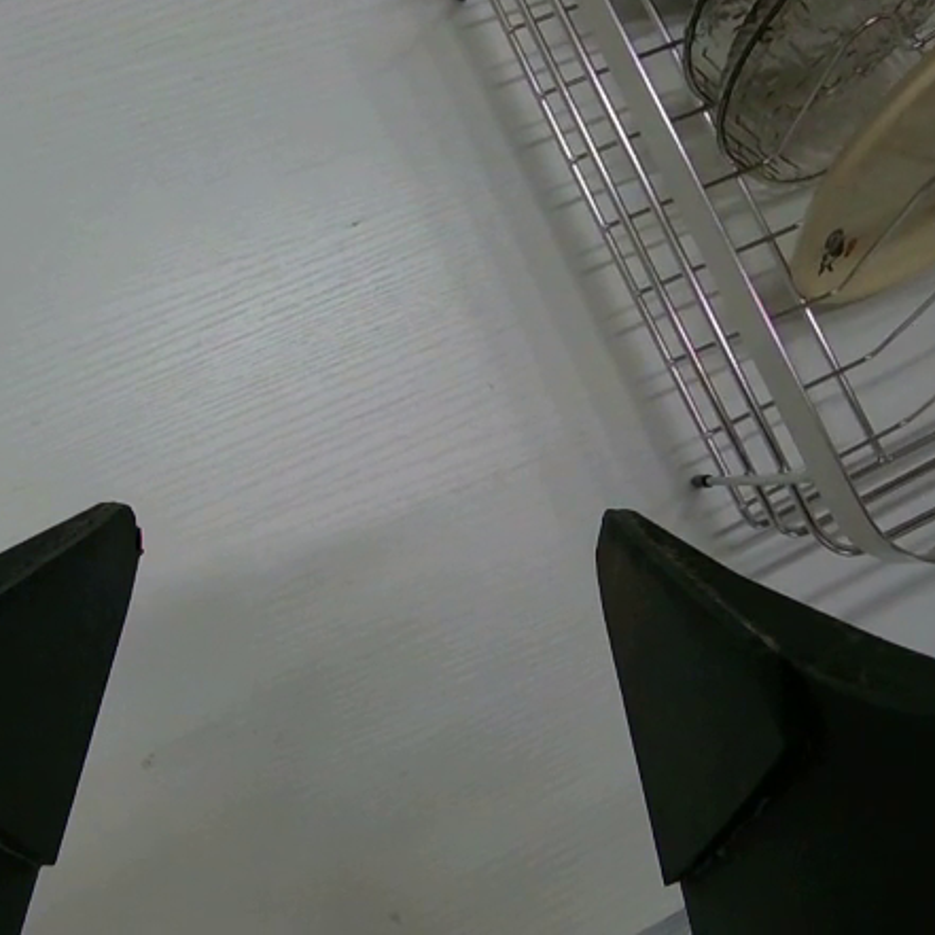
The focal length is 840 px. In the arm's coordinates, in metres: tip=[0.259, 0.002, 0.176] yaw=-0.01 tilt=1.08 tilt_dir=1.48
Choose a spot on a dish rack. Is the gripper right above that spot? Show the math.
Dish rack: at (904, 425)
Going straight down, the gripper lands at: (314, 564)
Offset right in the picture ≈ 0.250 m
Offset up in the picture ≈ 0.060 m
Picture right, in the arm's axes = (cos(yaw), sin(yaw)) = (cos(-0.01), sin(-0.01)) = (1.000, -0.010)
Picture up, in the arm's axes = (-sin(yaw), cos(yaw)) = (0.010, 1.000)
Move = offset right × picture right + offset up × picture up = 0.250 × (1.000, -0.010) + 0.060 × (0.010, 1.000) = (0.251, 0.057) m
Target = tip + move = (0.259, 0.002) + (0.251, 0.057) = (0.510, 0.059) m
Length of the move = √(0.251² + 0.057²) = 0.257 m
Lined up (within 0.02 m)? 0.257 ≥ 0.02, so no
